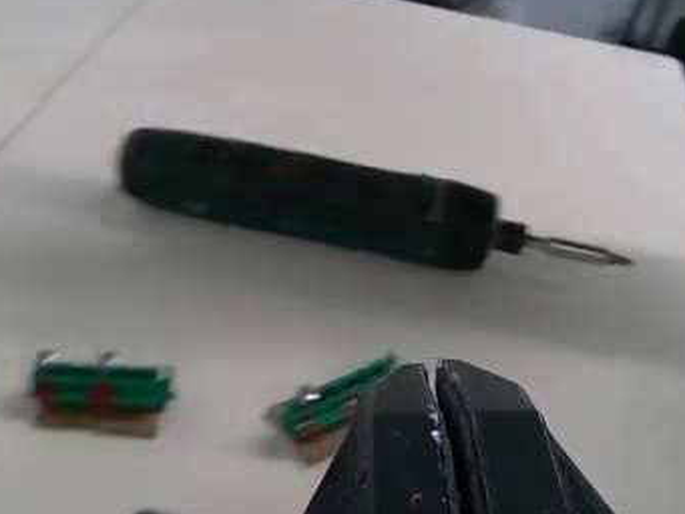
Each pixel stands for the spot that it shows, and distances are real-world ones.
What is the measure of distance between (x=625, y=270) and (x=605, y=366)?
0.078 m

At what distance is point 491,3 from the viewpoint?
913 mm

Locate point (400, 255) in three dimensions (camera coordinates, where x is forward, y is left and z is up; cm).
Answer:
(36.4, -2.7, 0.0)

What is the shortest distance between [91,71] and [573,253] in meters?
0.297

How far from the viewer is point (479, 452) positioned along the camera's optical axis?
0.227 feet

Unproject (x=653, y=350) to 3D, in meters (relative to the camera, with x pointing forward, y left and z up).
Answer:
(0.345, -0.138, -0.041)

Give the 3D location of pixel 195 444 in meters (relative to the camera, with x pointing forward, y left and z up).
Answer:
(0.270, 0.051, -0.065)

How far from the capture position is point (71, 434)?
26.6cm

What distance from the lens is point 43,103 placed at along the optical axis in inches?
17.31

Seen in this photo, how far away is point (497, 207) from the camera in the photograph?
1.202 feet

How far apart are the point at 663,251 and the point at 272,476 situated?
25.4cm

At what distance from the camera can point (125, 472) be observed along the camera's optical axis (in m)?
0.256

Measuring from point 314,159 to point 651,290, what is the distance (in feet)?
0.573

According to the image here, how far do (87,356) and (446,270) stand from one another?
164 millimetres

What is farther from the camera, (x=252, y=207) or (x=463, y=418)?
(x=252, y=207)

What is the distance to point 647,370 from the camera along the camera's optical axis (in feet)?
1.093

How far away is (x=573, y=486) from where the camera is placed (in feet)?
0.221

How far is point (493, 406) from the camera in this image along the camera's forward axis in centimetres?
7.5

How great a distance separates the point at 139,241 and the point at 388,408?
294 mm

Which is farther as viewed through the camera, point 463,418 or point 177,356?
point 177,356
